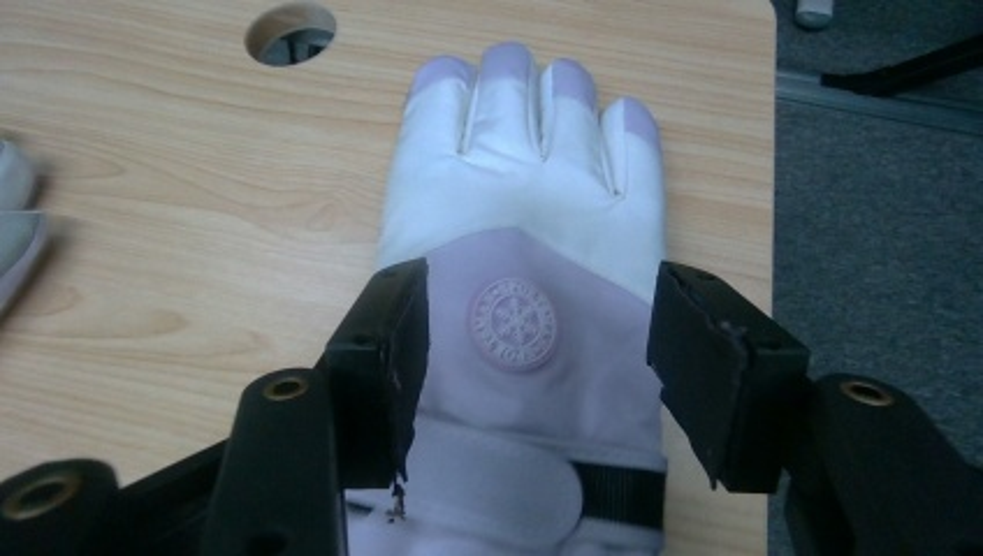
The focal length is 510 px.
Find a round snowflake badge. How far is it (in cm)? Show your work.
Position in the image: (513, 320)
Opposite edges: (512, 279), (512, 367)
Size in pixels = 367 - 279 = 88 px
True size ~ 2.7 cm
Distance from the camera = focal length * true size / size in pixels = 510 * 2.7 / 88 = 15.6 cm
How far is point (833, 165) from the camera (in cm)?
93.7
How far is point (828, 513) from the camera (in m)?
0.059
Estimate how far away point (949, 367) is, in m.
0.781
